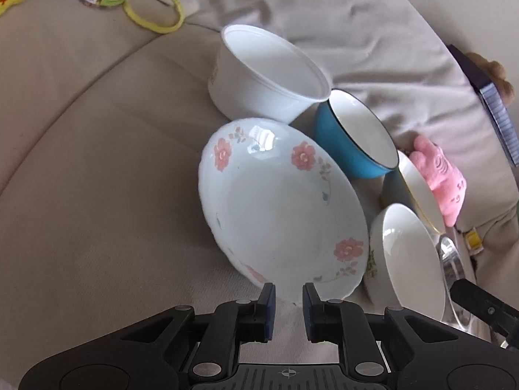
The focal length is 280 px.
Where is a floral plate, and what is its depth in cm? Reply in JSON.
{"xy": [283, 213], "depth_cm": 27.4}
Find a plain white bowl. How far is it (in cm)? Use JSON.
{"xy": [261, 76], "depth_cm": 22.6}
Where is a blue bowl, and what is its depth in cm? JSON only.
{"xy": [337, 131], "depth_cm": 30.5}
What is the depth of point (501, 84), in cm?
48.4
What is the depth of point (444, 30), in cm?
56.7
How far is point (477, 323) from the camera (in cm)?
57.8
